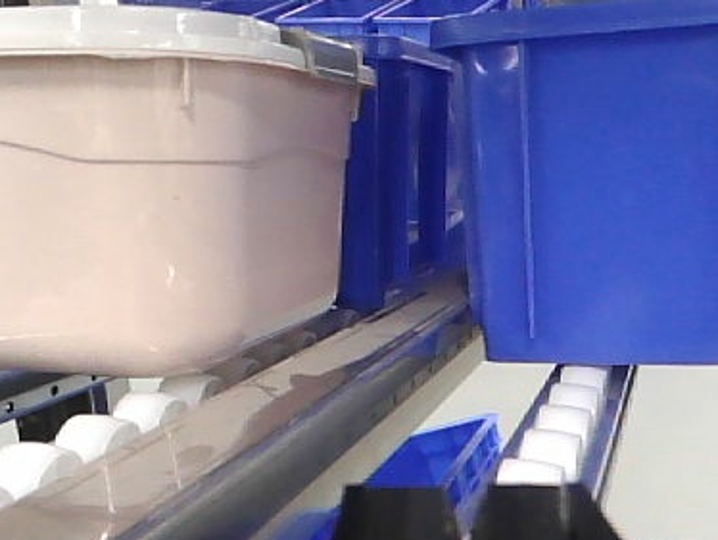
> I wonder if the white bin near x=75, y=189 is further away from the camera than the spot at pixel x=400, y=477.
No
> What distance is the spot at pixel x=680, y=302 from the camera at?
43.8 cm or so.
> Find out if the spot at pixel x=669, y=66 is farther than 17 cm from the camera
Yes
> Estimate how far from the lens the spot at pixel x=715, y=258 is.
Somewhere near 42.9 cm.
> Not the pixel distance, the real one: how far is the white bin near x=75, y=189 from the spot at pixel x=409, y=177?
About 27.0 cm, straight-line.
